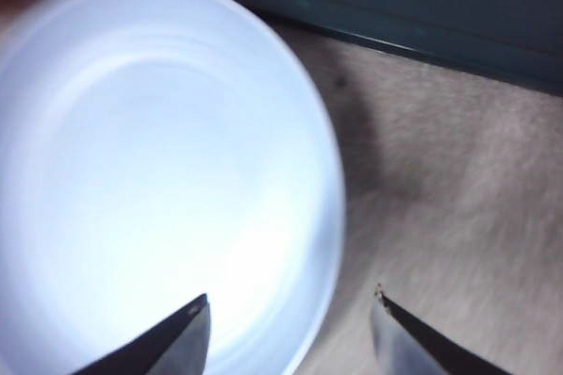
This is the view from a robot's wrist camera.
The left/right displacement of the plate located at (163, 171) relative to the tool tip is 59 mm to the left.
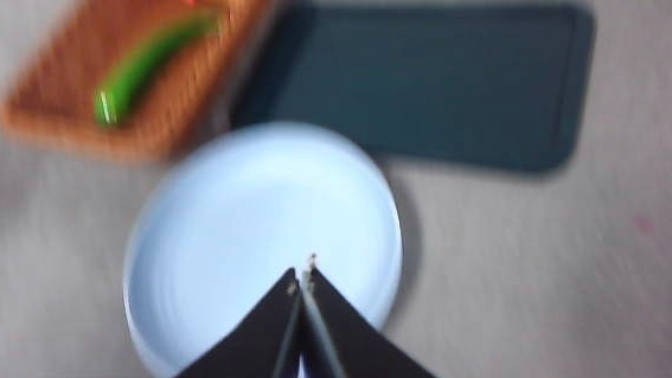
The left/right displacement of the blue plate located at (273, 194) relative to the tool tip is 22 mm to the left.
